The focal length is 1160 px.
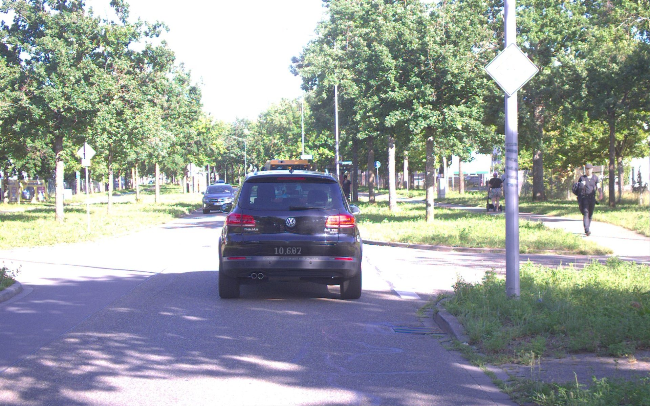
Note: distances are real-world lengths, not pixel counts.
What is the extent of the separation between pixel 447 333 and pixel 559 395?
4.05 meters

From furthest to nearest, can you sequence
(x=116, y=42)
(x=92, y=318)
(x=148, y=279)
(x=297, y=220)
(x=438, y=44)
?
(x=116, y=42)
(x=438, y=44)
(x=148, y=279)
(x=297, y=220)
(x=92, y=318)

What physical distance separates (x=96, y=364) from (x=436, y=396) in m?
3.05

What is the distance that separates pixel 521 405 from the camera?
8.01m

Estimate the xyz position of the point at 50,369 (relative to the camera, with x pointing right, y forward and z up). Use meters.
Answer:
(-2.24, 9.53, -1.39)

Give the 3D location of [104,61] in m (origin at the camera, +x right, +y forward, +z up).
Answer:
(-7.90, 42.02, 4.96)

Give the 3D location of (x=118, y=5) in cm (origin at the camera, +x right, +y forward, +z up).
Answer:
(-738, 4202, 696)

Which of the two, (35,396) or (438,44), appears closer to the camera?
(35,396)

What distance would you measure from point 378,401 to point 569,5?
148 feet

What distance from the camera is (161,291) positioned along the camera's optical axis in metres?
16.1

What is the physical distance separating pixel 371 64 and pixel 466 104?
10.2 feet

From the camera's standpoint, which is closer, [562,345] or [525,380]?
[525,380]

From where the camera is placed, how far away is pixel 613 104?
40.6 meters

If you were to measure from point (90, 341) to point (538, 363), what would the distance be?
4.27 metres

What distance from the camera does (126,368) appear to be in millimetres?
9576

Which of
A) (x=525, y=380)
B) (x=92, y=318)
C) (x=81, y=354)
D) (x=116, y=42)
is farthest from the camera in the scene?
(x=116, y=42)

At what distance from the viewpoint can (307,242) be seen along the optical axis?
13.8 meters

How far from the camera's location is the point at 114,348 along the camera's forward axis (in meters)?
10.6

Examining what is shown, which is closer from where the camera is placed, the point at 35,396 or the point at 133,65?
the point at 35,396

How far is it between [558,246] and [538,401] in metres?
18.2

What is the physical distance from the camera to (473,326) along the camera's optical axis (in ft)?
38.0

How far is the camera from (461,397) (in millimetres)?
8426

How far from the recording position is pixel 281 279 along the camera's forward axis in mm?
13940
